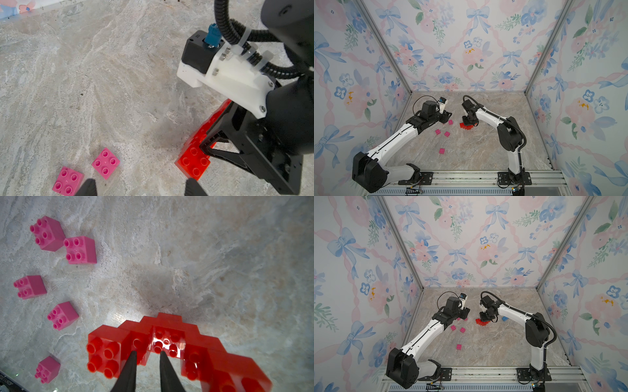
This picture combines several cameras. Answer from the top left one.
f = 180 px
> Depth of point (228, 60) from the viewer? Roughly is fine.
0.17 m
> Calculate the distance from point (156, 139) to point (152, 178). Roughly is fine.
0.06 m
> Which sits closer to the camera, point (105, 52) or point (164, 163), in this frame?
point (164, 163)
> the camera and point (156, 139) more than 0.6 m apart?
no
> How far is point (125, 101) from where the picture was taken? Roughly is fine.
0.33 m
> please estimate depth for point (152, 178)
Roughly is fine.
0.29 m
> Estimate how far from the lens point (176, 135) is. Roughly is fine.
0.33 m
